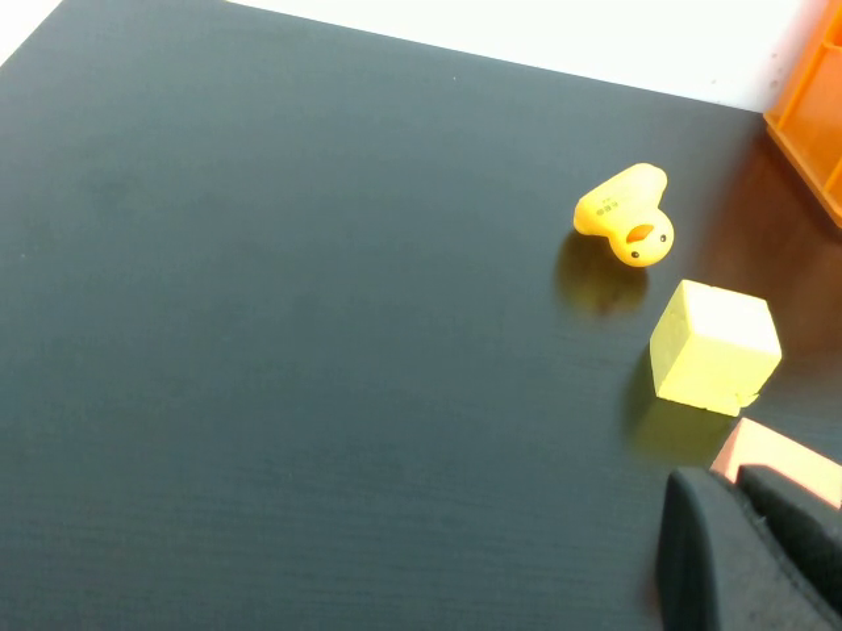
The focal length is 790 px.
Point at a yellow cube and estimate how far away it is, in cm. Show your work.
Location: (715, 349)
Endpoints: (653, 334), (777, 365)
Apparent span = √((777 - 653)² + (365 - 334)²) = 128 px
True span ≈ 5.3 cm
Depth = focal length · true span / apparent span = 790 · 5.3 / 128 = 32.7 cm
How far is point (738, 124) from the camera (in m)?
0.582
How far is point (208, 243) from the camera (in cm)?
34.7
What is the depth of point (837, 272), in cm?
44.8
